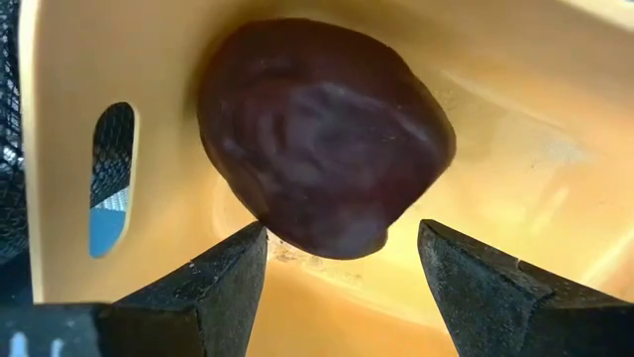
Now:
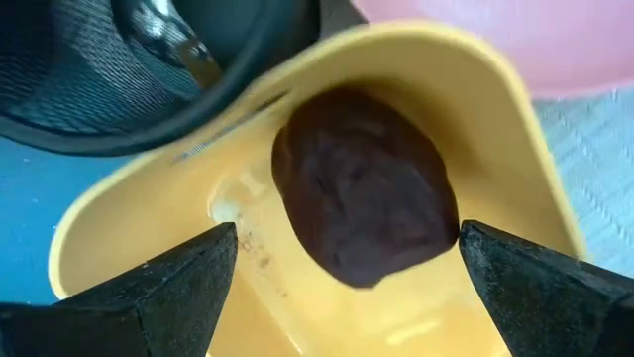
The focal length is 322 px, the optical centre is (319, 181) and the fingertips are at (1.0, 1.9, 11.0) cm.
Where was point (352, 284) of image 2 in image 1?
[352, 257]
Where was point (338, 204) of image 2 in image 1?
[276, 175]
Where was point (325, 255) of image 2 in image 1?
[300, 240]
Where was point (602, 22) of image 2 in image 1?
out of view
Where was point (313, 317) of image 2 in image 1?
[401, 278]
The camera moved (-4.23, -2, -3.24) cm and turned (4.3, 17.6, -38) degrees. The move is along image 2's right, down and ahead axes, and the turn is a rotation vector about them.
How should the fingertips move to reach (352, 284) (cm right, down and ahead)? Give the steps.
In image 1: (352, 257)
Lens distortion: small
With the camera's turn undone = (352, 257) rotated by (-4.3, -17.6, 38) degrees = (193, 256)
Parallax in x = 193 - 352 = -159 px
Pixels from centre = 193 - 319 = -126 px
Depth = (focal length · move right - pixels from centre · move ahead) / parallax = (322 · (-4.23) - (-126) · (-3.24)) / (-159) = (-1362.06 - 408.24) / (-159) = -1770.3 / (-159) = 11.1 cm
Right of the camera = (x - centre x) · depth / focal length = (352 - 319) · 11.1 / 322 = 1.1 cm
Down from the camera = (y - centre y) · depth / focal length = (284 - 181) · 11.1 / 322 = 3.6 cm
From the fingertips = (right, down, depth) - fingertips = (1.1, 3.6, 11.1) - (1.0, 1.9, 11.0) = (0.1, 1.7, 0.1) cm
Between the fingers? maybe
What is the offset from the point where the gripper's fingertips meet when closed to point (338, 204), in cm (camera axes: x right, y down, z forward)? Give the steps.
In image 1: (276, 175)
Lens distortion: small
With the camera's turn undone = (276, 175) rotated by (-4.3, -17.6, 38) degrees = (182, 137)
Parallax in x = 182 - 338 = -156 px
Pixels from centre = 182 - 319 = -137 px
Depth = (focal length · move right - pixels from centre · move ahead) / parallax = (322 · (-4.23) - (-137) · (-3.24)) / (-156) = (-1362.06 - 443.88) / (-156) = -1805.94 / (-156) = 11.6 cm
Right of the camera = (x - centre x) · depth / focal length = (338 - 319) · 11.6 / 322 = 0.7 cm
Down from the camera = (y - centre y) · depth / focal length = (204 - 181) · 11.6 / 322 = 0.8 cm
From the fingertips = (right, down, depth) - fingertips = (0.7, 0.8, 11.6) - (1.0, 1.9, 11.0) = (-0.3, -1.1, 0.6) cm
Between the fingers? maybe
